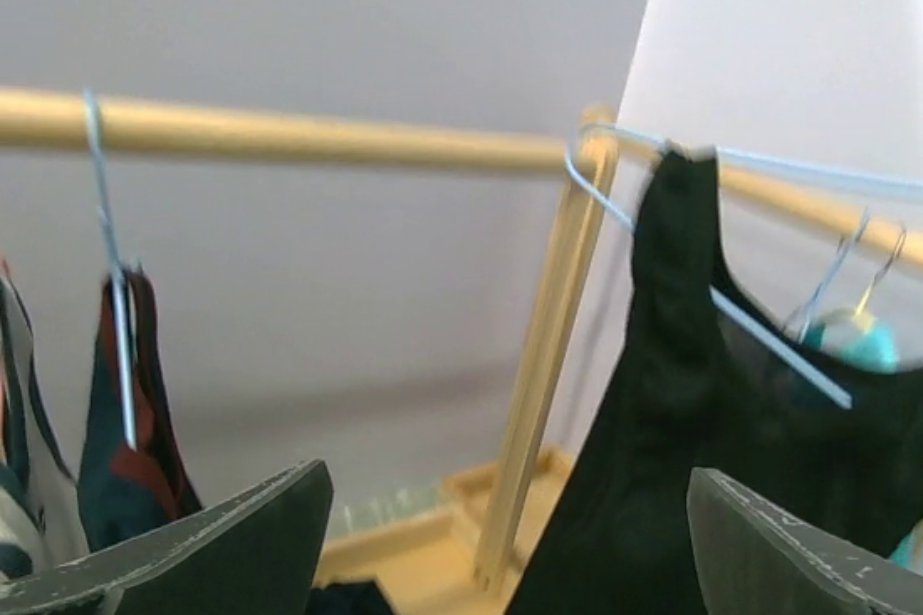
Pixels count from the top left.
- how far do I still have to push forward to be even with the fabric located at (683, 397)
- Counting only the direction the gripper points, the fabric located at (683, 397) is ahead of the jaw tips by 0.154 meters.
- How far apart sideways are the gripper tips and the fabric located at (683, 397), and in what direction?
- Laterally, the fabric located at (683, 397) lies away from the gripper tips by 0.086 meters to the right.
